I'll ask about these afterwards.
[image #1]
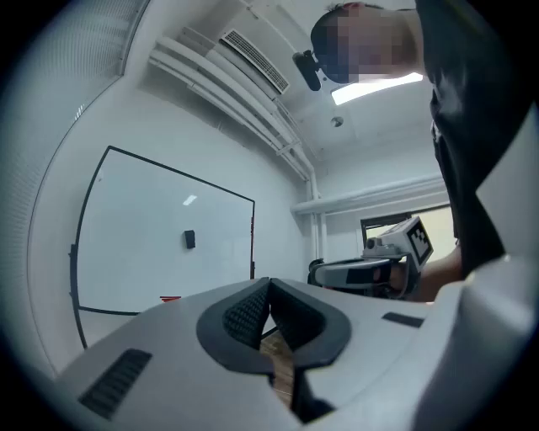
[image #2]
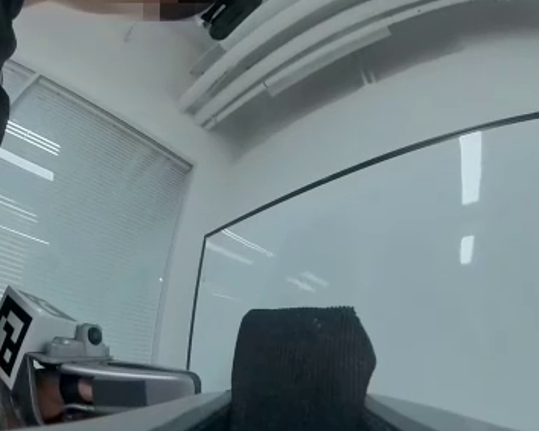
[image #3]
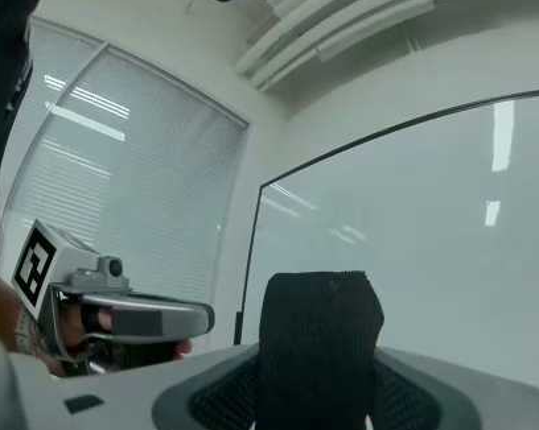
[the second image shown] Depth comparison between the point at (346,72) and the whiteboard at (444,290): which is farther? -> point at (346,72)
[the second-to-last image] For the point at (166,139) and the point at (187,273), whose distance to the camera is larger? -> point at (166,139)
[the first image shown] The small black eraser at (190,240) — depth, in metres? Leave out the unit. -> 0.72
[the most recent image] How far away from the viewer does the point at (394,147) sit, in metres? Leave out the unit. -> 0.48
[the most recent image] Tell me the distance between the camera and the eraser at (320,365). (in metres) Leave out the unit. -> 0.07
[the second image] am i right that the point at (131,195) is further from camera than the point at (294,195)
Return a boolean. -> true
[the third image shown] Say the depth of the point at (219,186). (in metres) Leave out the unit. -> 1.29
